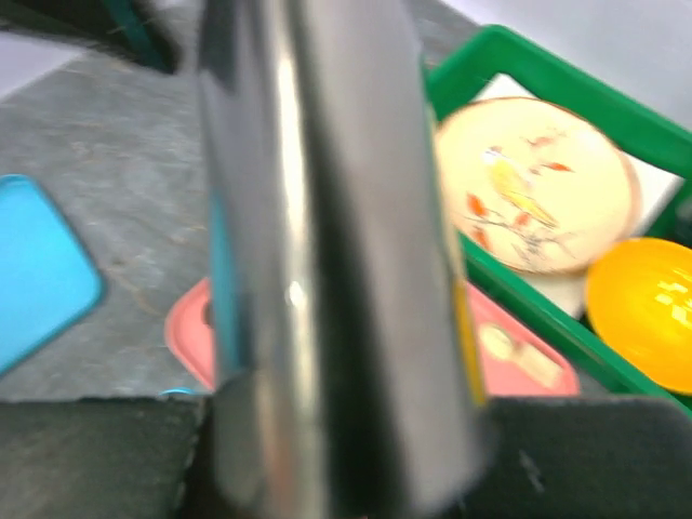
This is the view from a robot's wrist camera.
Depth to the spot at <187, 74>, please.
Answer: The estimated depth of the spot at <187, 74> from the camera is 50.9cm.
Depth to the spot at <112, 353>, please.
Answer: The estimated depth of the spot at <112, 353> from the camera is 37.0cm.
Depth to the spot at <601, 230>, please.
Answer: The estimated depth of the spot at <601, 230> from the camera is 38.4cm.
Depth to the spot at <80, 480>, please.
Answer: The estimated depth of the spot at <80, 480> from the camera is 3.0cm.
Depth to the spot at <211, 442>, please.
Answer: The estimated depth of the spot at <211, 442> from the camera is 3.1cm.
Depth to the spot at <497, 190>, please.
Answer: The estimated depth of the spot at <497, 190> from the camera is 41.0cm.
